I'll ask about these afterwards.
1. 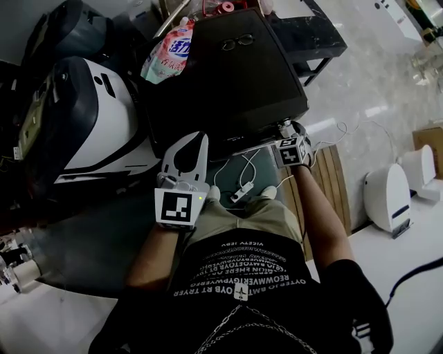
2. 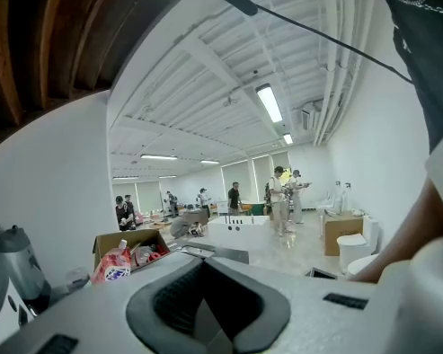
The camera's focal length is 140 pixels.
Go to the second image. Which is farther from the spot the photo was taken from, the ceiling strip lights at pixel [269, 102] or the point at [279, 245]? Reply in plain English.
the point at [279, 245]

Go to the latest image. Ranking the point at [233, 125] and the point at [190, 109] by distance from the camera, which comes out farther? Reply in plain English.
the point at [233, 125]

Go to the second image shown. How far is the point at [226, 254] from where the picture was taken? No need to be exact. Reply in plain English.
About 1.1 meters from the camera.

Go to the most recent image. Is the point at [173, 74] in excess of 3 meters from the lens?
no

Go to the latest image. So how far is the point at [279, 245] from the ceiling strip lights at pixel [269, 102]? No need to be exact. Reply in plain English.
They're about 2.9 meters apart.

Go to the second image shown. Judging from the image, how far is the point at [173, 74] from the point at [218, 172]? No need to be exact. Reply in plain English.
It comes to 3.9 meters.

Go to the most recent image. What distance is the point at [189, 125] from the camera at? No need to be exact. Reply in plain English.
Estimated at 3.0 meters.

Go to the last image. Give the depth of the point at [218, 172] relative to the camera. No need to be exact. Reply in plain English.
Its depth is about 5.2 meters.

